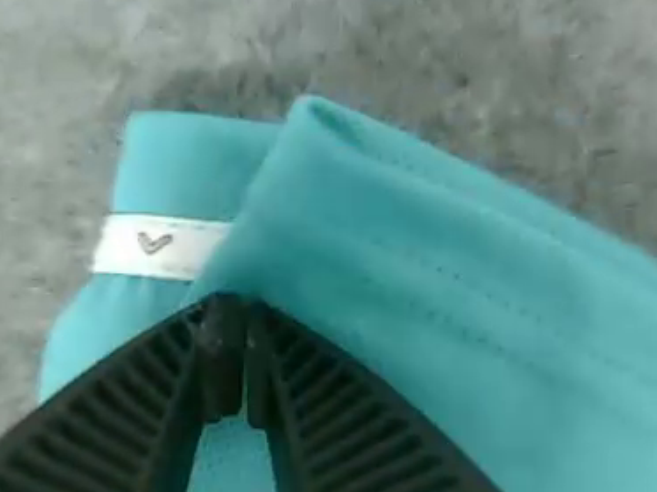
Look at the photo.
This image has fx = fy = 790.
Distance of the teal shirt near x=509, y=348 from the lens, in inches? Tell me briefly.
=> Approximately 5.8 inches.
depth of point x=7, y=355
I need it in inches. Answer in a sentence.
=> It's roughly 5.7 inches from the lens.
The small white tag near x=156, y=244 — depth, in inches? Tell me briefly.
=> Estimated at 5.4 inches.
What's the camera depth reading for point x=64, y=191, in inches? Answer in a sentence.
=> It's 5.7 inches away.
